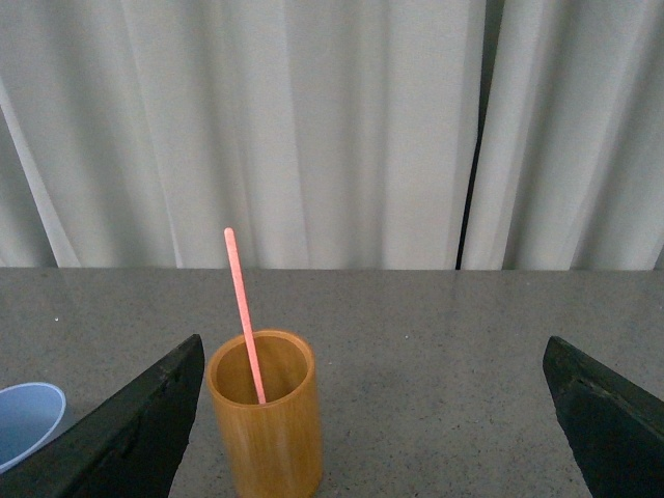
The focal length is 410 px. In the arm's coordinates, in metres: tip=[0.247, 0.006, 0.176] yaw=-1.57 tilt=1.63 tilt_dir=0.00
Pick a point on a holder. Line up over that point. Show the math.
Holder: pixel (265, 416)
Going straight down, the gripper lands: below the picture
Gap right in the picture ≈ -0.057 m
Gap up in the picture ≈ 0.115 m
Picture right, in the arm's axes = (cos(yaw), sin(yaw)) = (cos(-1.57), sin(-1.57)) = (0.001, -1.000)
Picture up, in the arm's axes = (-sin(yaw), cos(yaw)) = (1.000, 0.001)
Move = gap right · picture right + gap up · picture up = -0.057 · (0.001, -1.000) + 0.115 · (1.000, 0.001) = (0.115, 0.057) m
New position = tip + move = (0.247, 0.006) + (0.115, 0.057) = (0.362, 0.063) m
Length of the move = √(0.115² + 0.057²) = 0.128 m
Lined up before the move (within 0.02 m)? 0.128 ≥ 0.02, so no
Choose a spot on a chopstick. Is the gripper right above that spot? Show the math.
Chopstick: pixel (244, 312)
Going straight down, the gripper lands: below the picture
Gap right in the picture ≈ -0.078 m
Gap up in the picture ≈ 0.181 m
Picture right, in the arm's axes = (cos(yaw), sin(yaw)) = (cos(-1.57), sin(-1.57)) = (0.001, -1.000)
Picture up, in the arm's axes = (-sin(yaw), cos(yaw)) = (1.000, 0.001)
Move = gap right · picture right + gap up · picture up = -0.078 · (0.001, -1.000) + 0.181 · (1.000, 0.001) = (0.181, 0.078) m
New position = tip + move = (0.247, 0.006) + (0.181, 0.078) = (0.428, 0.084) m
Length of the move = √(0.181² + 0.078²) = 0.197 m
Lined up (within 0.02 m)? 0.197 ≥ 0.02, so no
